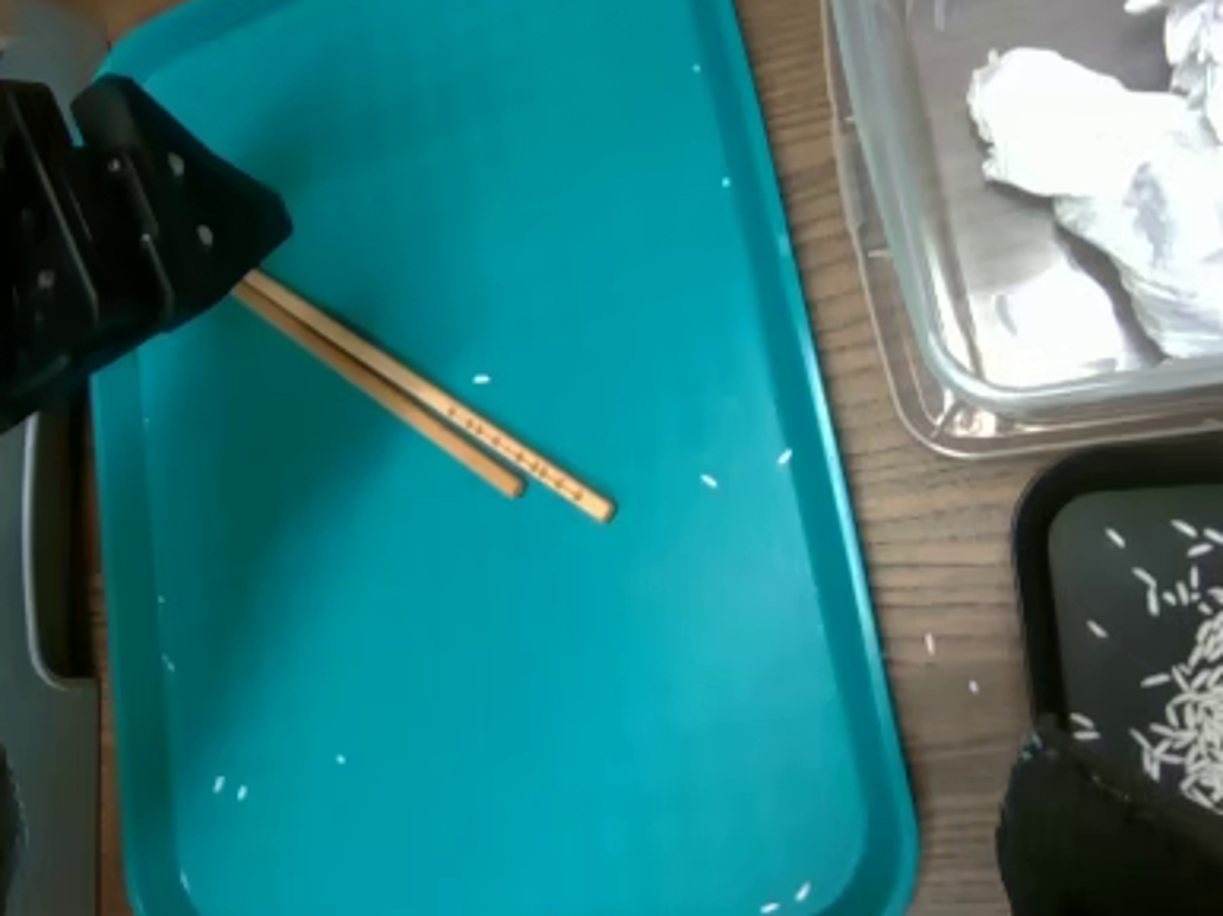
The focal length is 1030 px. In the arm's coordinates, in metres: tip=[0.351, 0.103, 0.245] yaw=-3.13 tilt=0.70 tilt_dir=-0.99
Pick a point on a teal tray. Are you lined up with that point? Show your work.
Teal tray: at (508, 721)
Going straight down, the gripper lands at: (836, 628)
Error right in the picture ≈ -0.113 m
Error up in the picture ≈ -0.037 m
Picture right, in the arm's axes = (cos(yaw), sin(yaw)) = (cos(-3.13), sin(-3.13)) = (-1.000, -0.012)
Picture up, in the arm's axes = (-sin(yaw), cos(yaw)) = (0.012, -1.000)
Move = error right × picture right + error up × picture up = -0.113 × (-1.000, -0.012) + (-0.037) × (0.012, -1.000) = (0.113, 0.038) m
Target = tip + move = (0.351, 0.103) + (0.113, 0.038) = (0.464, 0.141) m
Length of the move = √(0.113² + 0.038²) = 0.119 m
Lined up (within 0.02 m)? 0.119 ≥ 0.02, so no
